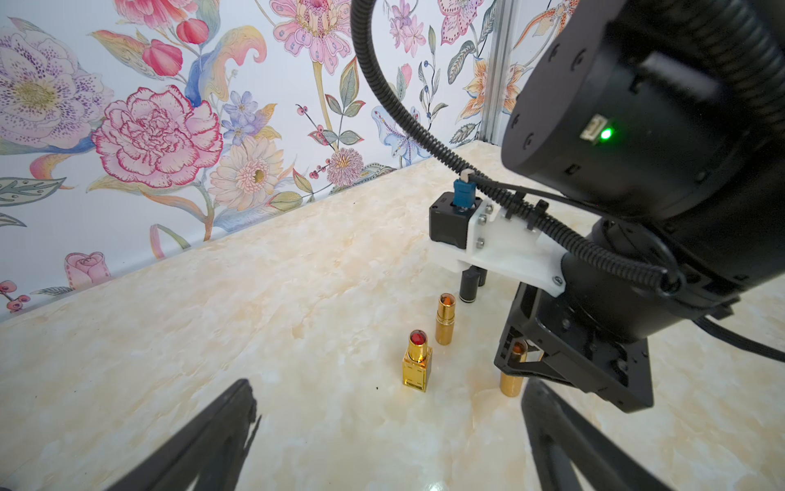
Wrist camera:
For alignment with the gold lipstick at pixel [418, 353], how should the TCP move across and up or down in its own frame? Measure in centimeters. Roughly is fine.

Right 3 centimeters; down 10 centimeters

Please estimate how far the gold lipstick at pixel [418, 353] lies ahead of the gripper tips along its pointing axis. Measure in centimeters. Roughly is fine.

11 centimeters

